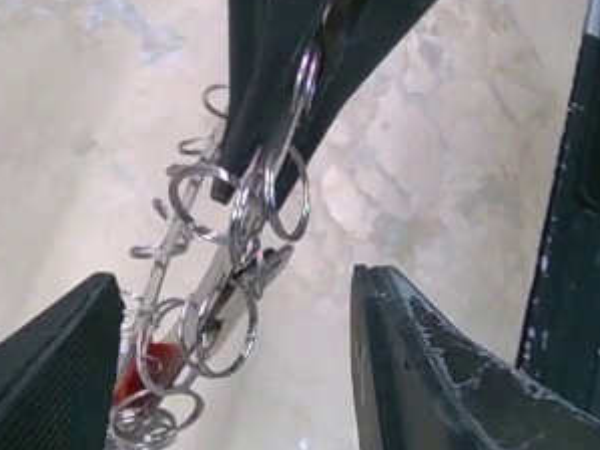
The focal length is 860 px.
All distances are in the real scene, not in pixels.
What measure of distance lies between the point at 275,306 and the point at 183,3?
18.6cm

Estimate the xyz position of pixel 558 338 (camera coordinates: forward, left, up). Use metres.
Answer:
(0.483, -0.142, -0.062)

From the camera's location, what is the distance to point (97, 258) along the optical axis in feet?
1.407

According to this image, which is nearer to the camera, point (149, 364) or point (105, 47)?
point (149, 364)

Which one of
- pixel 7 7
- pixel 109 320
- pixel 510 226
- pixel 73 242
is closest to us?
pixel 109 320

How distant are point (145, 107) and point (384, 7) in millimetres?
277

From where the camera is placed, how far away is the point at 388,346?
12.4 cm

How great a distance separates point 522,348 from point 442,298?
51 millimetres

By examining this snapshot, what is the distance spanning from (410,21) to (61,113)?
28.4cm

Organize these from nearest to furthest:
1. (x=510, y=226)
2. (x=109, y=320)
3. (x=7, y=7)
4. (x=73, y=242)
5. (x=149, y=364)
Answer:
(x=109, y=320), (x=149, y=364), (x=73, y=242), (x=7, y=7), (x=510, y=226)

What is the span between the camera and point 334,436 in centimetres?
43.1

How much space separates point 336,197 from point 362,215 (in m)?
0.017

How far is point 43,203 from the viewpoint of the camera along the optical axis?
16.94 inches

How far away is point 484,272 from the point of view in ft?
1.601

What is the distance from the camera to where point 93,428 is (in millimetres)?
123

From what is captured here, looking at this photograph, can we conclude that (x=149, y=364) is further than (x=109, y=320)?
Yes

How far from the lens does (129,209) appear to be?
1.449 ft

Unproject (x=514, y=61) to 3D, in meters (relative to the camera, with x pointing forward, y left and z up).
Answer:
(0.550, -0.138, 0.106)

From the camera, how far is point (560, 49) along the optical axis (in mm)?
565

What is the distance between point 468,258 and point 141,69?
0.691 ft

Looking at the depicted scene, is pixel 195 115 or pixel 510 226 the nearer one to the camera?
pixel 195 115

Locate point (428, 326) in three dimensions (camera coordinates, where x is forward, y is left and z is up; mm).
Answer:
(119, -17, -13)

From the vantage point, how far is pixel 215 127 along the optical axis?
473mm
